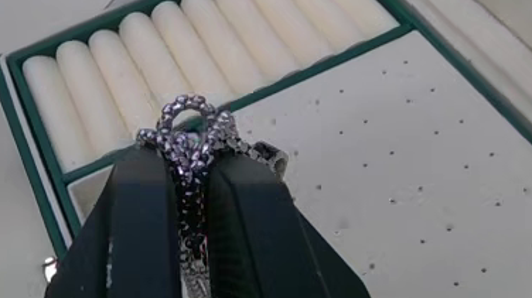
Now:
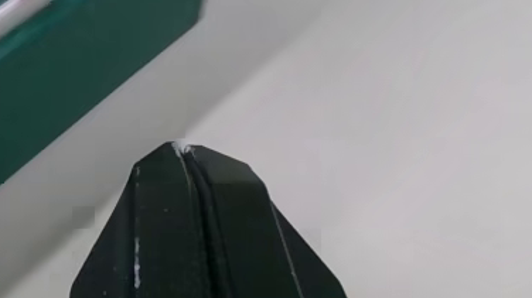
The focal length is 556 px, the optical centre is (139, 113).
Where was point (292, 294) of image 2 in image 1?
on the gripper
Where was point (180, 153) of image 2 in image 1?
on the gripper
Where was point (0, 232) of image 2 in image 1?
out of view
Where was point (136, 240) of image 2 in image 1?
on the gripper
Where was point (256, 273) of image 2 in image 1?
on the gripper
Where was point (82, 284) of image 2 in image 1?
on the gripper
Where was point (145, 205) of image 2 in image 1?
on the gripper
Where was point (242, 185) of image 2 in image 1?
on the gripper
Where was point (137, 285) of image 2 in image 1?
on the gripper
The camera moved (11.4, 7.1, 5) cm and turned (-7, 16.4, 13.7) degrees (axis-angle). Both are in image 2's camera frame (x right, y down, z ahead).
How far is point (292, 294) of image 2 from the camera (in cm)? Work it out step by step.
In image 1: it moves with the camera, so can't triangulate
Depth ≈ 6.1 cm
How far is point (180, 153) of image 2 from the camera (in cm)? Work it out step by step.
In image 1: it moves with the camera, so can't triangulate
Depth ≈ 9.3 cm
